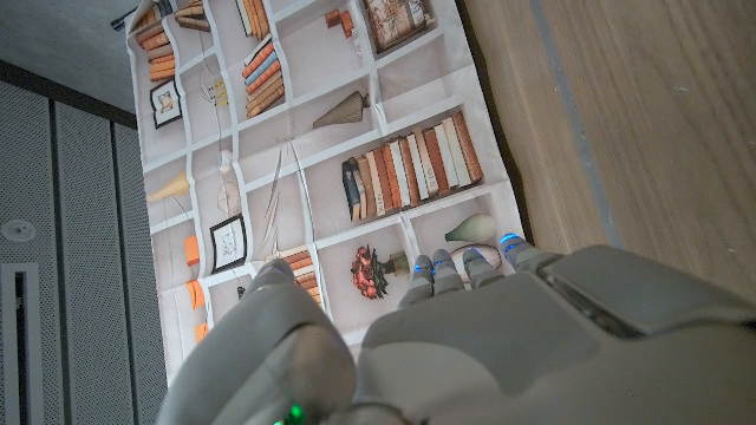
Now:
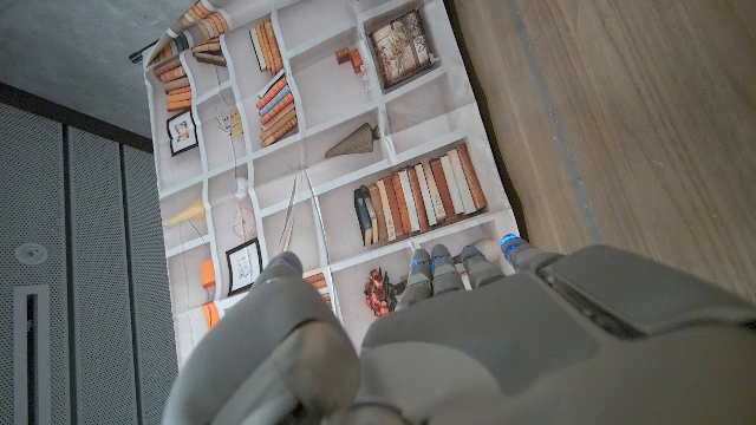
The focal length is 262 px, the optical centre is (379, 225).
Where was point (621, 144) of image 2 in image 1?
[636, 73]
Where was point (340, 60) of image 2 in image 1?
[330, 23]
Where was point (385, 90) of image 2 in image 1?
[377, 55]
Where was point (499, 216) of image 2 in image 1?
[495, 188]
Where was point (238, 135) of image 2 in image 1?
[222, 105]
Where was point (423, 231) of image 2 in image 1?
[414, 206]
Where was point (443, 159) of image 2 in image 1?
[437, 129]
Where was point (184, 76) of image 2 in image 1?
[167, 43]
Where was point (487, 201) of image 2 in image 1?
[483, 172]
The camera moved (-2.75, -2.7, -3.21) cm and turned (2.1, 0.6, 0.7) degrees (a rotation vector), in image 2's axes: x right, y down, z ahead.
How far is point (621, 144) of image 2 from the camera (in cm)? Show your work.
In image 1: (636, 73)
Lens distortion: small, but non-square pixels can throw off triangulation
Depth ≈ 20.3 cm
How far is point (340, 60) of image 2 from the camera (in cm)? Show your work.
In image 1: (330, 23)
Lens distortion: small, but non-square pixels can throw off triangulation
Depth ≈ 62.8 cm
